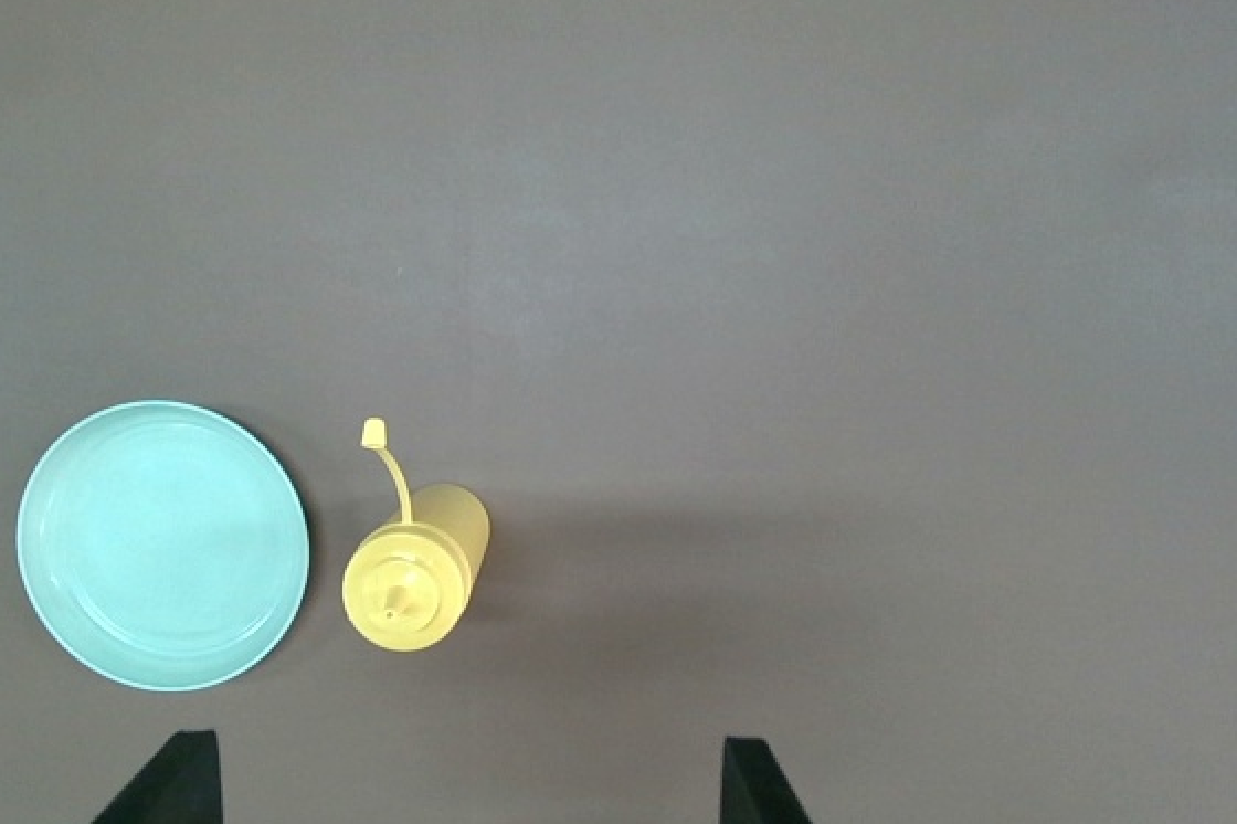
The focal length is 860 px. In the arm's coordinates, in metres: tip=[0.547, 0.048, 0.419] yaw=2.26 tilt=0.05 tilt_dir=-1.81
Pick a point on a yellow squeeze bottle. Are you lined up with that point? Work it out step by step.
Yellow squeeze bottle: at (409, 575)
Where the gripper would land: (532, 489)
Error right in the image ≈ -0.056 m
Error up in the image ≈ -0.021 m
Image right, in the arm's axes = (cos(yaw), sin(yaw)) = (cos(2.26), sin(2.26)) = (-0.636, 0.772)
Image up, in the arm's axes = (-sin(yaw), cos(yaw)) = (-0.772, -0.636)
Move = error right · image right + error up · image up = -0.056 · (-0.636, 0.772) + (-0.021) · (-0.772, -0.636) = (0.052, -0.030) m
Target = tip + move = (0.547, 0.048) + (0.052, -0.030) = (0.599, 0.018) m
Length of the move = √(0.052² + (-0.030)²) = 0.060 m
Lined up (within 0.02 m)? 0.060 ≥ 0.02, so no
